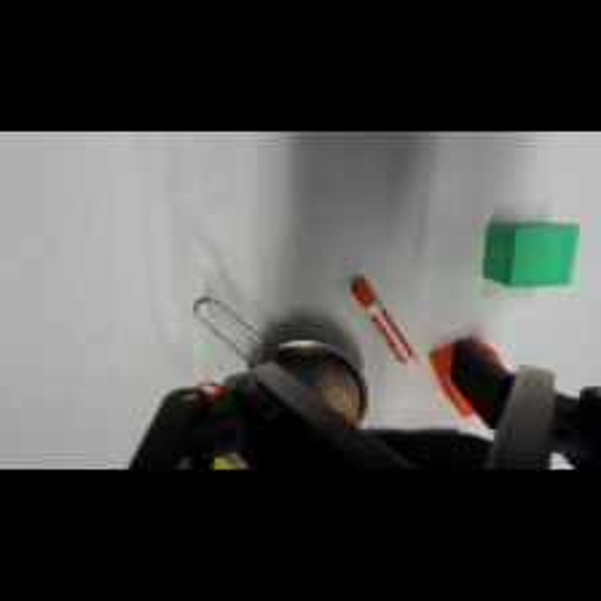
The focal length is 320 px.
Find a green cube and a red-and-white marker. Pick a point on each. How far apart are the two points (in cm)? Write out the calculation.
Green cube: pixel (519, 256), depth ≈ 29.8 cm
Red-and-white marker: pixel (360, 291), depth ≈ 35.0 cm
Difference across the image ≈ 13.9 cm
Depth difference = 35.0 − 29.8 = 5.2 cm
Distance = √(difference across the image² + depth difference²) = √(13.9² + 5.2²) = 14.8 cm
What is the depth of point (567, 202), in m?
0.335
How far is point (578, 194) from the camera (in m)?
0.333
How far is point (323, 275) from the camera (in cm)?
35.9
